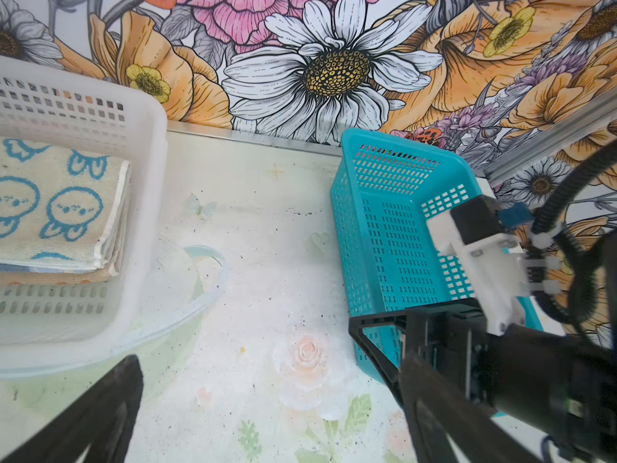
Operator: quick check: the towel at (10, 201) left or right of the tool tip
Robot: left
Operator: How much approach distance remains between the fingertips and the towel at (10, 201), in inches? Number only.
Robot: 7.4
